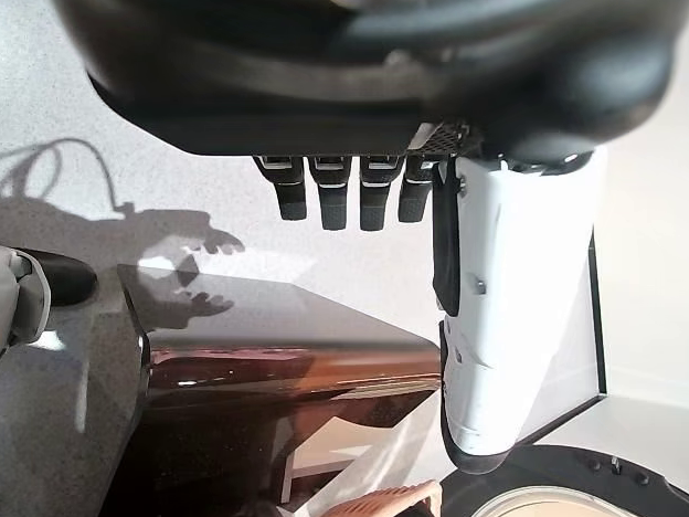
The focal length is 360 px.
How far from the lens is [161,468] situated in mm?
238

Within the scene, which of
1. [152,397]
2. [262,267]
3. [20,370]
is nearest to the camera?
[152,397]

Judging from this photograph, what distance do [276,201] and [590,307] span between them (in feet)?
4.541

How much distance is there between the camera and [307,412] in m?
0.265

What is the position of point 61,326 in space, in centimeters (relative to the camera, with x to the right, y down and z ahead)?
(-36.1, 8.6, 46.8)

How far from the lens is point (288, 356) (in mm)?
243

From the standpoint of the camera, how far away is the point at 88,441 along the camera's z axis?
477mm

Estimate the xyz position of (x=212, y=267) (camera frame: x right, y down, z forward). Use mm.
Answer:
(-213, 15, 585)

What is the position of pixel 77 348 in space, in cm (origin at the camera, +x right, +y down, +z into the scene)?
(-34.6, 11.7, 47.7)

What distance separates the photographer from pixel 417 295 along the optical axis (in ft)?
2.803

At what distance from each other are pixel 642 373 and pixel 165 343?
1.653 m

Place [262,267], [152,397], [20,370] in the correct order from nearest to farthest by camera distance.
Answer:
[152,397], [20,370], [262,267]

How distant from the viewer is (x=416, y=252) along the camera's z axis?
0.860 metres

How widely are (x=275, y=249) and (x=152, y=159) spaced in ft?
0.769

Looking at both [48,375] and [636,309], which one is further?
[636,309]

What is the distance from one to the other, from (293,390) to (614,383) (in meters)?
1.615

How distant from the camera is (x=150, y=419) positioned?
0.664 ft

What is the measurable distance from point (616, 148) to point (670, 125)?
187mm

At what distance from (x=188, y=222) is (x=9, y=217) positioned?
0.204m

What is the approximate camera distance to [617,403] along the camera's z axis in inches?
51.10

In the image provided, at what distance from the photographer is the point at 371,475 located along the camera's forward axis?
73.6 cm

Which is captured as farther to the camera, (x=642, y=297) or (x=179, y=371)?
(x=642, y=297)
